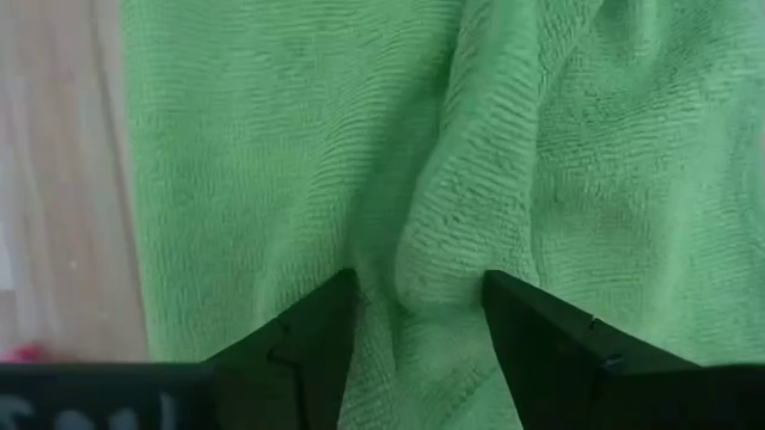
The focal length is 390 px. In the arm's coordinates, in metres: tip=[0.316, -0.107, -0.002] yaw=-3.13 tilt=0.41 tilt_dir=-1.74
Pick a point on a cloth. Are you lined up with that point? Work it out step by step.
Cloth: at (433, 269)
Spot straight below the gripper: (421, 283)
Offset right in the image ≈ 0.002 m
Offset up in the image ≈ 0.005 m
Image right, in the arm's axes = (cos(yaw), sin(yaw)) = (cos(-3.13), sin(-3.13)) = (-1.000, -0.012)
Image up, in the arm's axes = (-sin(yaw), cos(yaw)) = (0.012, -1.000)
Move = offset right × image right + offset up × image up = 0.002 × (-1.000, -0.012) + 0.005 × (0.012, -1.000) = (-0.002, -0.005) m
Target = tip + move = (0.316, -0.107) + (-0.002, -0.005) = (0.314, -0.112) m
Distance to move = √((-0.002)² + (-0.005)²) = 0.005 m
Lined up (within 0.02 m)? 0.005 < 0.02, so yes
